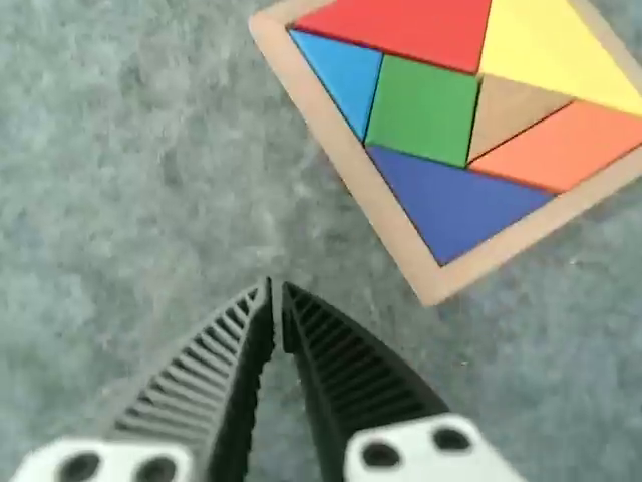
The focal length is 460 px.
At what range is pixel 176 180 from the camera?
15.4 centimetres

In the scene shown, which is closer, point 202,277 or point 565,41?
point 202,277

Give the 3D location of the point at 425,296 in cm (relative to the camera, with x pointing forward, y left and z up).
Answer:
(15.4, -3.9, -2.1)

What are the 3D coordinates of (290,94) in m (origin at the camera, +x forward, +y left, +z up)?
(0.161, 0.007, 0.050)

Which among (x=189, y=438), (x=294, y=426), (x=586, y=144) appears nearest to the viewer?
(x=189, y=438)

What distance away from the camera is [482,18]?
17.2 centimetres

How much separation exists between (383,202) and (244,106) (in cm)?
5.9

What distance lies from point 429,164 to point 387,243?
0.03 m

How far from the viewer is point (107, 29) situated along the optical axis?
6.37 inches

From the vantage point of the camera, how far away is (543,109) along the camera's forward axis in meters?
0.17

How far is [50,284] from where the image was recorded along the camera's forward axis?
146 mm

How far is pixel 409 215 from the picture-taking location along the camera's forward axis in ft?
0.52

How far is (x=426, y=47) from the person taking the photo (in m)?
0.17

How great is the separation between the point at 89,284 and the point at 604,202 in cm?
17.8

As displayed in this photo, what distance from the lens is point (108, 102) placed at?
0.515 ft

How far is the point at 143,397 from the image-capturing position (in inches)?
3.38

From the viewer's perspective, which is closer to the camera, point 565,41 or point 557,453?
point 557,453

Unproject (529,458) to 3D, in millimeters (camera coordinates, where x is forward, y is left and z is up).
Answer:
(148, -71, -72)

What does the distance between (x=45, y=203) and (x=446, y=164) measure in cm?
13.6

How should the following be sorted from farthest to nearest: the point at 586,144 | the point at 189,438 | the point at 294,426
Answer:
the point at 586,144
the point at 294,426
the point at 189,438

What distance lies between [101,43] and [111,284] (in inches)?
3.33

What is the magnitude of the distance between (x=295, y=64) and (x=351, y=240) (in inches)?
2.60

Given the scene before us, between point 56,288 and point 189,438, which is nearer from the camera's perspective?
point 189,438
